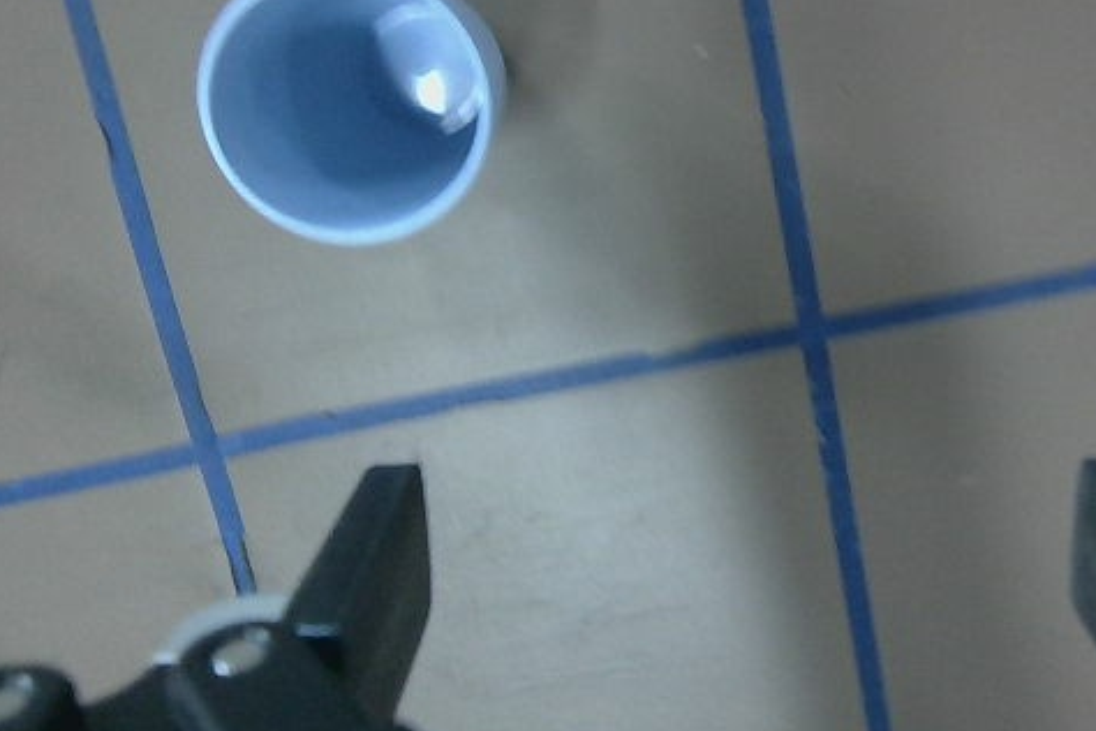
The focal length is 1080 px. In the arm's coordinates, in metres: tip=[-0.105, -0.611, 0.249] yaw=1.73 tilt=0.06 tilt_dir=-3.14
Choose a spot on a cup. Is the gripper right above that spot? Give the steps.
Cup: at (352, 89)
Where the gripper would land: (710, 237)
Error right in the picture ≈ -0.130 m
Error up in the picture ≈ 0.058 m
Picture right, in the arm's axes = (cos(yaw), sin(yaw)) = (cos(1.73), sin(1.73)) = (-0.159, 0.987)
Picture up, in the arm's axes = (-sin(yaw), cos(yaw)) = (-0.987, -0.159)
Move = error right · picture right + error up · picture up = -0.130 · (-0.159, 0.987) + 0.058 · (-0.987, -0.159) = (-0.037, -0.138) m
New position = tip + move = (-0.105, -0.611) + (-0.037, -0.138) = (-0.142, -0.749) m
Length of the move = √((-0.037)² + (-0.138)²) = 0.143 m
Lined up (within 0.02 m)? 0.143 ≥ 0.02, so no
